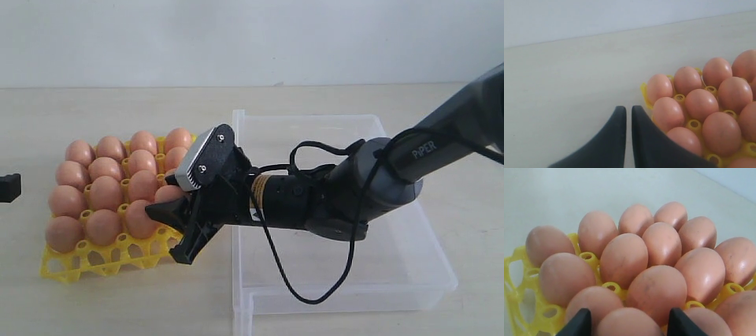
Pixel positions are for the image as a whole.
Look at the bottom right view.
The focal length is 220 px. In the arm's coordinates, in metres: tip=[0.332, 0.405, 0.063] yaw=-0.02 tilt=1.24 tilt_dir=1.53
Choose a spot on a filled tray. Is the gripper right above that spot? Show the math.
Filled tray: at (516, 301)
Spot straight below the gripper: (630, 324)
Offset right in the image ≈ -0.095 m
Offset up in the image ≈ 0.056 m
Image right, in the arm's axes = (cos(yaw), sin(yaw)) = (cos(-0.02), sin(-0.02)) = (1.000, -0.020)
Image up, in the arm's axes = (-sin(yaw), cos(yaw)) = (0.020, 1.000)
Move = offset right · image right + offset up · image up = -0.095 · (1.000, -0.020) + 0.056 · (0.020, 1.000) = (-0.094, 0.058) m
New position = tip + move = (0.332, 0.405) + (-0.094, 0.058) = (0.238, 0.463) m
Length of the move = √((-0.094)² + 0.058²) = 0.110 m
Lined up (within 0.02 m)? 0.110 ≥ 0.02, so no
